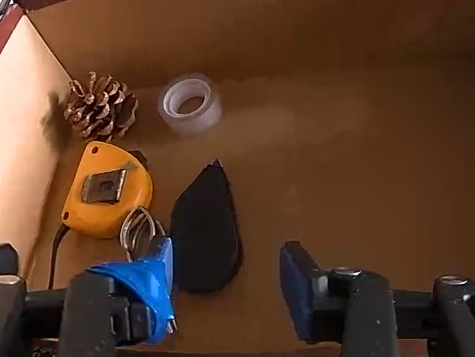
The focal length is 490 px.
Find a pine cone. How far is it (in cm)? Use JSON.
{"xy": [102, 107], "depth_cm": 32.9}
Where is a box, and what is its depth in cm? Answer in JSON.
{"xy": [408, 124], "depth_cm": 29.9}
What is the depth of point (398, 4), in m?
0.286
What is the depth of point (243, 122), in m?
0.333
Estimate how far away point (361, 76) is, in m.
0.329
